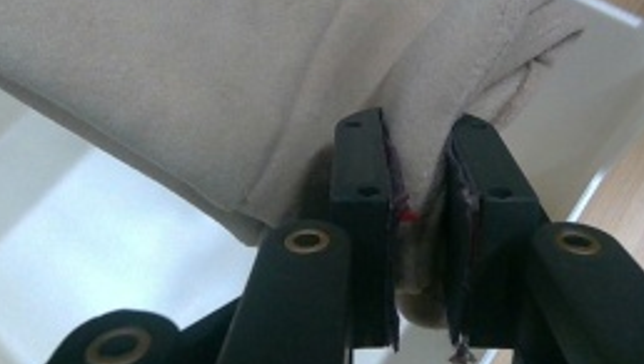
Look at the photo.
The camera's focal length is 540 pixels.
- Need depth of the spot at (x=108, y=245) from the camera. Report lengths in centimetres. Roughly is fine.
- 28 cm.
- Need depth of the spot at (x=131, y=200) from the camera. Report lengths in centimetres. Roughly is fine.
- 29 cm.
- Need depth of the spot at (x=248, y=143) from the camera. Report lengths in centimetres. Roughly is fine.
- 12 cm.
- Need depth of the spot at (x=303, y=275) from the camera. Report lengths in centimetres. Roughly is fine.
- 7 cm.
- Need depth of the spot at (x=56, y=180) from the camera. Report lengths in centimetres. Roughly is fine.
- 30 cm.
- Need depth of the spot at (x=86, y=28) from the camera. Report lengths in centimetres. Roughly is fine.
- 12 cm.
